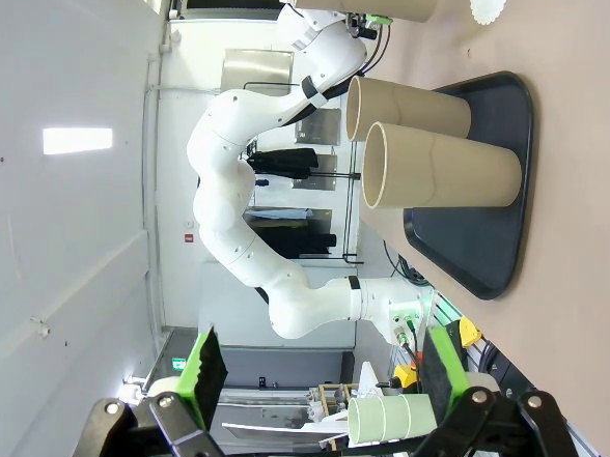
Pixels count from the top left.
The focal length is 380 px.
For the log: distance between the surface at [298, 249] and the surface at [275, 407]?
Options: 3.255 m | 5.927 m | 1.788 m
1.788 m
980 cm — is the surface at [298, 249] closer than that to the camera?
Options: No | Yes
Yes
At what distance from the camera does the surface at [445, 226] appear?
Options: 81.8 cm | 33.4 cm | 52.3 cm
52.3 cm
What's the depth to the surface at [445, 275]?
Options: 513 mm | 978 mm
513 mm
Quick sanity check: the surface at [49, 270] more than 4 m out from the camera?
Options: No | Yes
No
